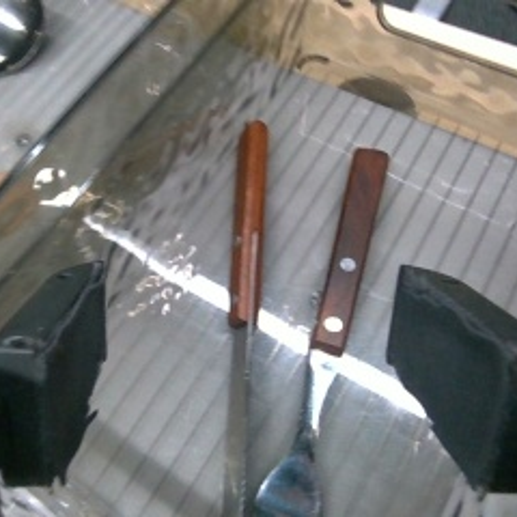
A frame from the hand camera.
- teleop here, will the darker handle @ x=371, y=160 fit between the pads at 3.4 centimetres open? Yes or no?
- yes
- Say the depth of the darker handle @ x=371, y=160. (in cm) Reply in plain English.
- That's 21 centimetres.
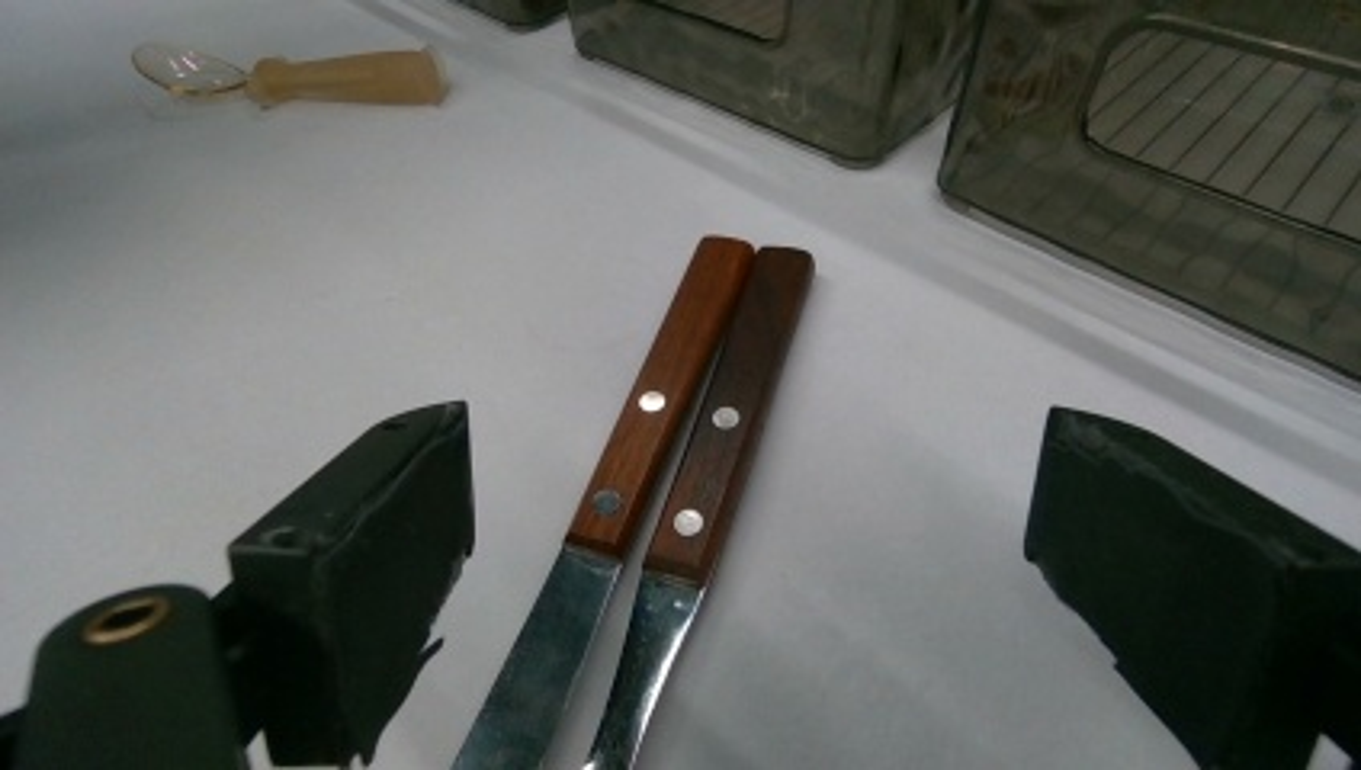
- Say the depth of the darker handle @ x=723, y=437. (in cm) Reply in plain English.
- That's 15 centimetres.
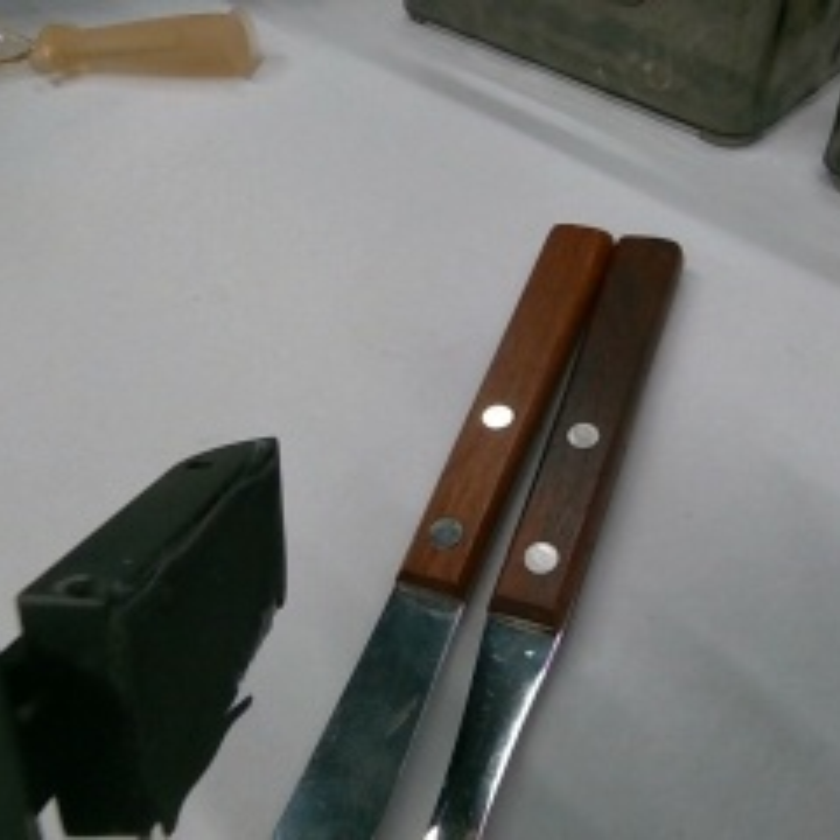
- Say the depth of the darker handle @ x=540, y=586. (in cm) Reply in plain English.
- That's 13 centimetres.
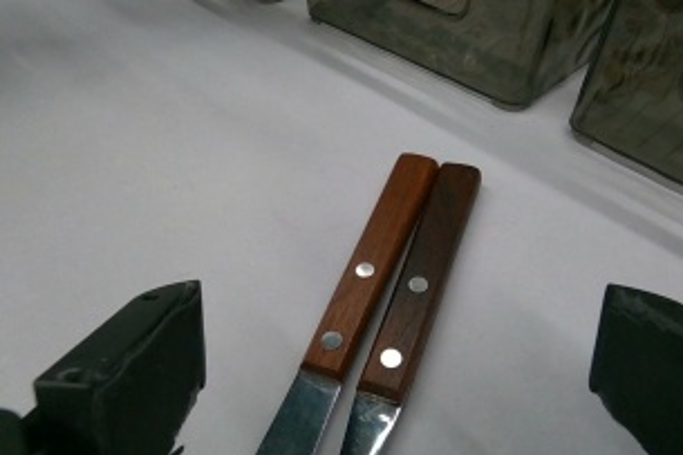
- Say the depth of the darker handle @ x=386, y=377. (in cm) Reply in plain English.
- That's 13 centimetres.
